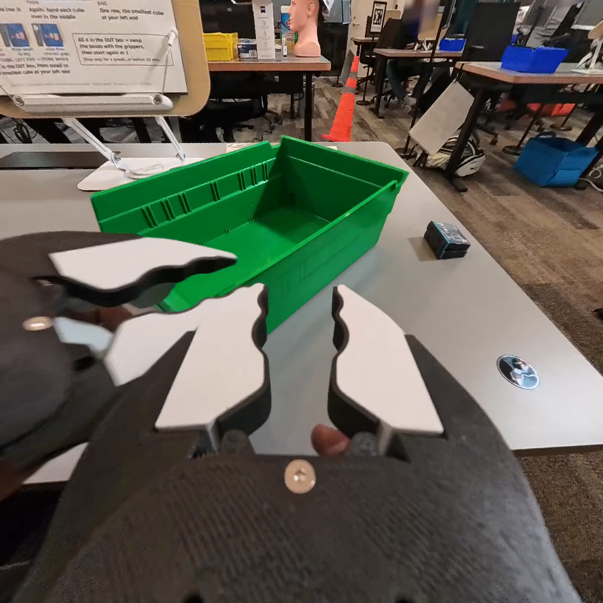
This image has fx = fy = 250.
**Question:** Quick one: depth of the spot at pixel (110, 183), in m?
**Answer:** 0.499 meters

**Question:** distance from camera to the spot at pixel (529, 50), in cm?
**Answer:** 151.0 centimeters

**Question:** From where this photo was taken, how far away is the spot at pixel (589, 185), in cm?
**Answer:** 217.4 centimeters

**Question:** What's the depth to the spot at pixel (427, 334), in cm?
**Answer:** 26.8 centimeters

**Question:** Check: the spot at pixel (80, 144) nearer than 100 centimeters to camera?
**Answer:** yes

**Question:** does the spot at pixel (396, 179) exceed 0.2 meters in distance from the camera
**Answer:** yes

